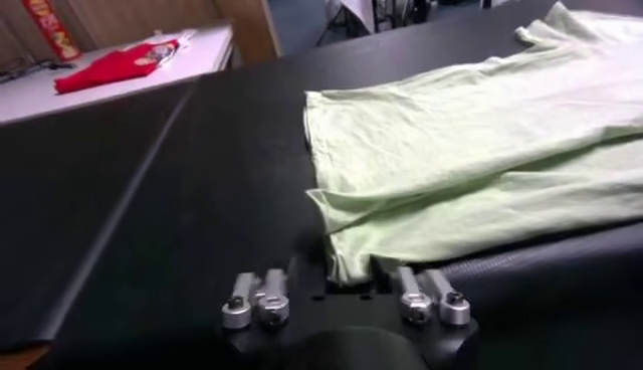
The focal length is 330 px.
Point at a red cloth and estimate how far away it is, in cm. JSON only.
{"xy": [128, 64], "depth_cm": 81.5}
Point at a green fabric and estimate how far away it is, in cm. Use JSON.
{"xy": [474, 157], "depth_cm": 30.5}
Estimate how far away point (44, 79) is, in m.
0.959
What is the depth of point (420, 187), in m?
0.284
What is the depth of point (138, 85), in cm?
73.0
